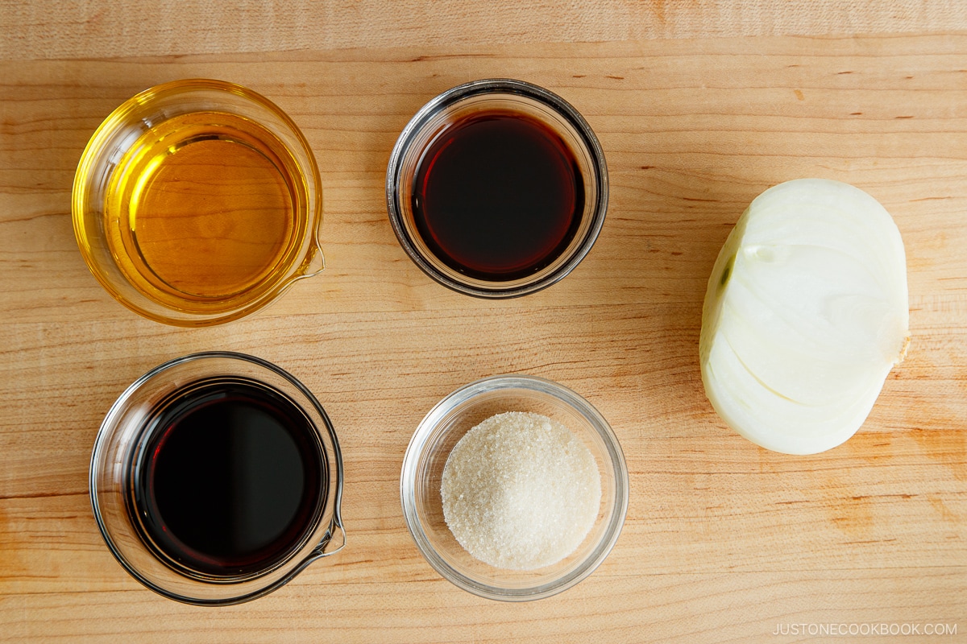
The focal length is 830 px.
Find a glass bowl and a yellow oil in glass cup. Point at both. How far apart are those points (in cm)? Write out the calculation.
Glass bowl: at (139, 436), depth: about 27.5 cm
Yellow oil in glass cup: at (198, 203), depth: about 27.7 cm
Offset in the image plane: about 8.0 cm
Depth offset = 27.7 - 27.5 = 0.2 cm
Straight-line distance = sqrt(offset in the image plane^2 + depth offset^2) = sqrt(8.0^2 + 0.2^2) = 8.0 cm
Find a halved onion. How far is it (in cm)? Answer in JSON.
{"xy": [803, 315], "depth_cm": 26.3}
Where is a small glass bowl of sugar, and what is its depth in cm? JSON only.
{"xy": [514, 488], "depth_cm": 26.4}
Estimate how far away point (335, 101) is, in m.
0.28
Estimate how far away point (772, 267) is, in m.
0.26
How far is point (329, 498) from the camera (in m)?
0.27
